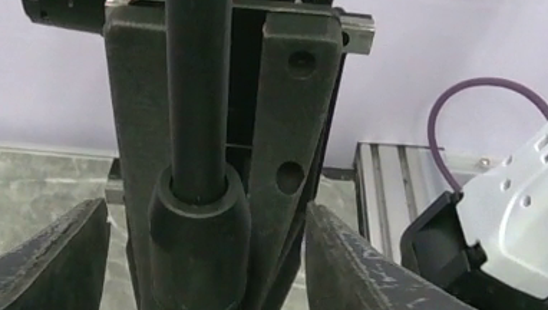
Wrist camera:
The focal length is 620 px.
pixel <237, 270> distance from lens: 5.9 in.
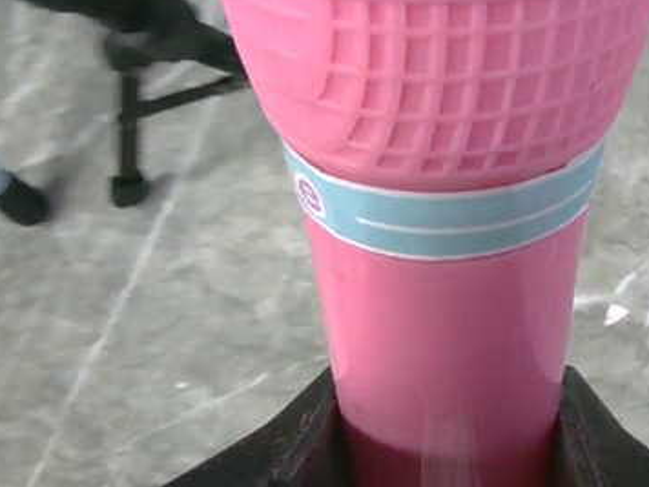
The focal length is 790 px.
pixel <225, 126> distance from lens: 14.8 in.
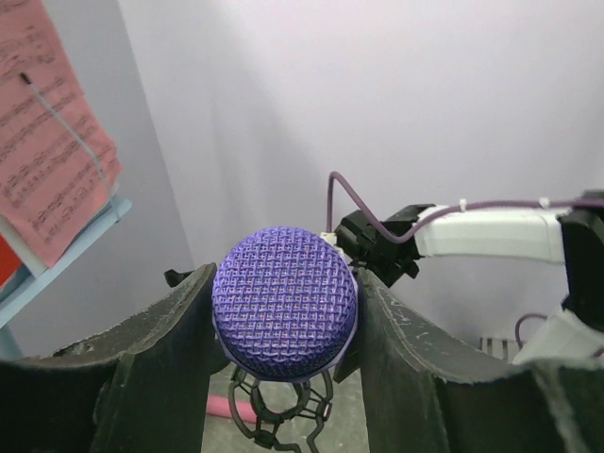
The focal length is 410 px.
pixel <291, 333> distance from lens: 4.4 in.
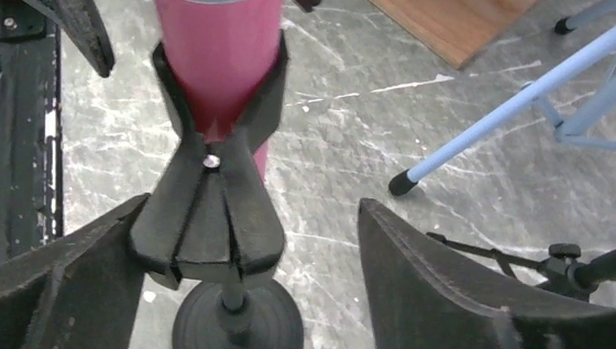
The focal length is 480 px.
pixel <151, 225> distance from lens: 4.8 in.
